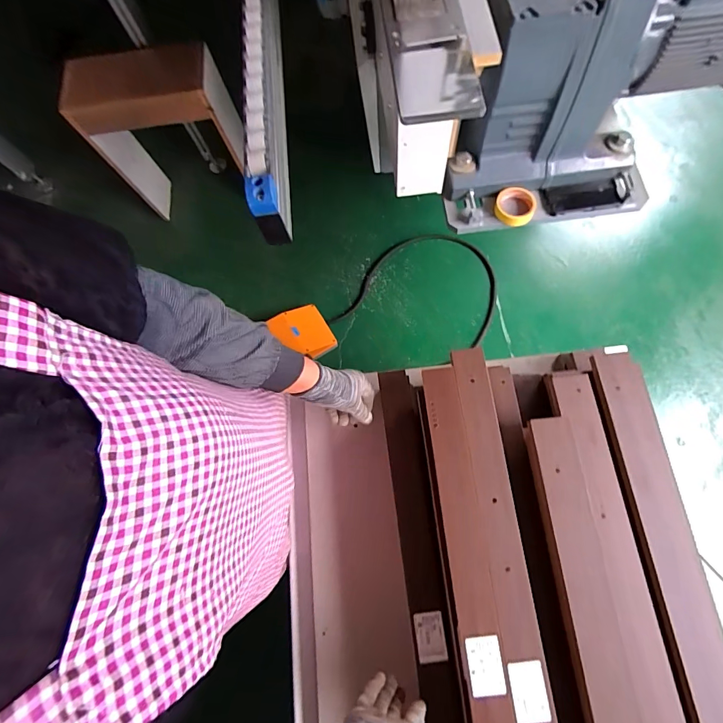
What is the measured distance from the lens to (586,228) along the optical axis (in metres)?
1.51

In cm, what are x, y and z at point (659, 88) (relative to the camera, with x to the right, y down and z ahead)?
(63.5, -58.3, 80.3)

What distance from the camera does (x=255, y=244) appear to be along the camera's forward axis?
5.484 feet

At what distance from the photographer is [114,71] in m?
1.15

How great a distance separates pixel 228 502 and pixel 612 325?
1570mm

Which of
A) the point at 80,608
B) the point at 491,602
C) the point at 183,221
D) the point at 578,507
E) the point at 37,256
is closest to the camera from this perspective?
the point at 80,608

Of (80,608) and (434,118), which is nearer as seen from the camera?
(80,608)

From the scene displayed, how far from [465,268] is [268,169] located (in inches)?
42.82

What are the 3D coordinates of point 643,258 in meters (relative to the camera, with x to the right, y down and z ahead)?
(1.118, -0.411, 1.524)

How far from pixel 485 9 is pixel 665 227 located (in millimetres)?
1394

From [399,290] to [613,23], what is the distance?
97.3cm

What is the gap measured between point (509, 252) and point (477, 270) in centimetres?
15.0

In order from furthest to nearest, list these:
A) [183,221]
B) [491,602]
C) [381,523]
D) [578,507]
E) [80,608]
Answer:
[183,221] → [381,523] → [578,507] → [491,602] → [80,608]

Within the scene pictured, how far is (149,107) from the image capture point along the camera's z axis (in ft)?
3.80

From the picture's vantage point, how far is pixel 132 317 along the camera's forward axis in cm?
32.9

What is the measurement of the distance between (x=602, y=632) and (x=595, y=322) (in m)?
1.18

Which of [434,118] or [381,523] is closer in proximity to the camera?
[434,118]

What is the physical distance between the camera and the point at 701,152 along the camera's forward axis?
5.290 feet

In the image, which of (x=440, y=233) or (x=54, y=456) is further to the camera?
(x=440, y=233)

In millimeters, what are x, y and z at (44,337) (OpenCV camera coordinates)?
(-174, -14, 224)

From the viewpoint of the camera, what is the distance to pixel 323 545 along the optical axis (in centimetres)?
76.0

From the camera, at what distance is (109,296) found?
1.005 feet

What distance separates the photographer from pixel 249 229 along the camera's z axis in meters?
1.69
